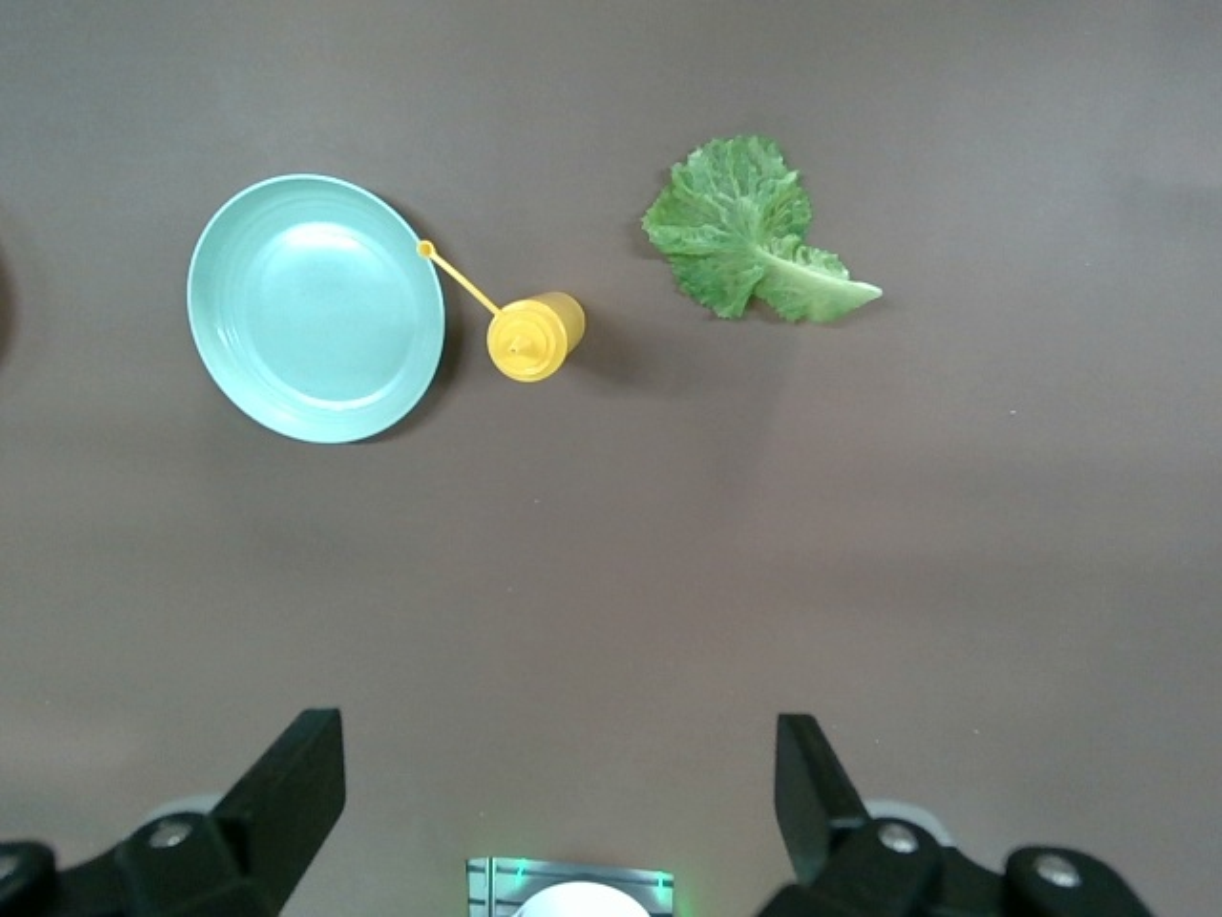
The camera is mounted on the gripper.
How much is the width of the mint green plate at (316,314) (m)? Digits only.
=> 0.194
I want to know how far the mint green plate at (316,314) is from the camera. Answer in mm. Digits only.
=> 573
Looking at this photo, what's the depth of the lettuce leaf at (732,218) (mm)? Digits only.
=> 528
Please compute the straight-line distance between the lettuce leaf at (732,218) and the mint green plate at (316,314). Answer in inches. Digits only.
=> 12.8
